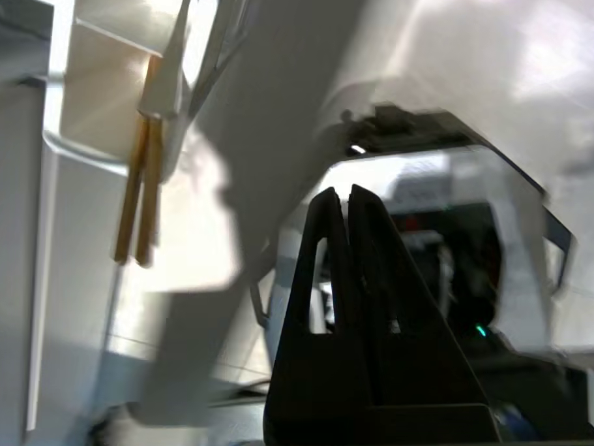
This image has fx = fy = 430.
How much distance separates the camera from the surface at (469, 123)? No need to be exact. 864 mm
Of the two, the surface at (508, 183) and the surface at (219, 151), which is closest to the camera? the surface at (508, 183)
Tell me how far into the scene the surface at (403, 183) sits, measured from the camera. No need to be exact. 663 mm
